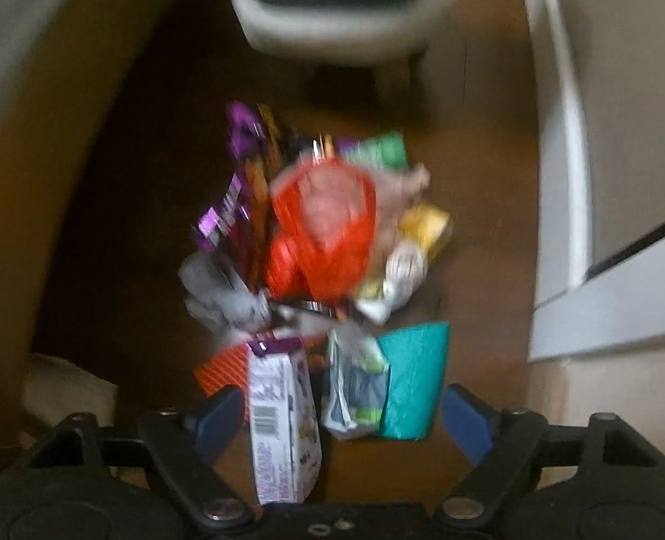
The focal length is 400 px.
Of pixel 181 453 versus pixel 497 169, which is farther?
pixel 497 169

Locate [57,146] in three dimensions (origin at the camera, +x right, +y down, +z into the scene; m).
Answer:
(-0.270, -0.126, 0.313)

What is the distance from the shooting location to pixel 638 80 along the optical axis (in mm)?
232

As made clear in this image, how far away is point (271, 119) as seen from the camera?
1.415ft

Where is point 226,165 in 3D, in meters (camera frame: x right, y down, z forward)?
(-0.136, -0.136, 0.491)

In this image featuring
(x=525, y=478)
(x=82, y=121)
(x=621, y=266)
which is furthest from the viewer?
(x=82, y=121)

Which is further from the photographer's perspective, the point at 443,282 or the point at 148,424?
the point at 443,282

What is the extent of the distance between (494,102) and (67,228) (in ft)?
2.091

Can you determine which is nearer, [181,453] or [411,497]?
[181,453]

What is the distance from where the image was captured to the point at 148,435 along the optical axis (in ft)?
0.250

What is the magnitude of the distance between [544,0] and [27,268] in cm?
74.5

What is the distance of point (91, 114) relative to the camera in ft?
1.141

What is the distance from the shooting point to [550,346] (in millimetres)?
354

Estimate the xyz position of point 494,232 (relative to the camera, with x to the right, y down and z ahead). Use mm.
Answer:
(194, -47, 452)

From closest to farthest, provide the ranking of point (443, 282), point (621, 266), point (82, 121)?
point (621, 266) → point (82, 121) → point (443, 282)

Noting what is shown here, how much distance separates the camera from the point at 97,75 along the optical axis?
0.334m

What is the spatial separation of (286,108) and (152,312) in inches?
12.50

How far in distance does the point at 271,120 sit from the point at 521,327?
0.369 metres

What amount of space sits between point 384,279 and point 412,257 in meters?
0.032

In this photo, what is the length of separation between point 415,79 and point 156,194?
1.261 feet

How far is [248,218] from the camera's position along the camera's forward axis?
37.0 centimetres

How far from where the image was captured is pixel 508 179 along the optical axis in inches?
18.29

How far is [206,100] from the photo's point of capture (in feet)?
1.734
